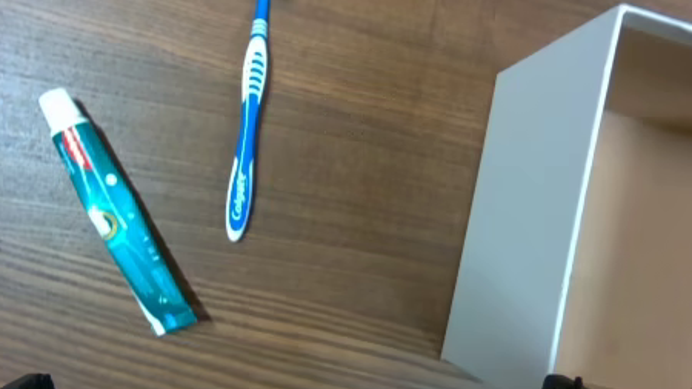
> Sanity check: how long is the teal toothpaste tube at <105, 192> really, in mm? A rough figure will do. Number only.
144
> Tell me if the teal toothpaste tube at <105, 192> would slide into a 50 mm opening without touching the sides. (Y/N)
Y
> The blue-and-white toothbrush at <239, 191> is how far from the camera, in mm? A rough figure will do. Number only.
283
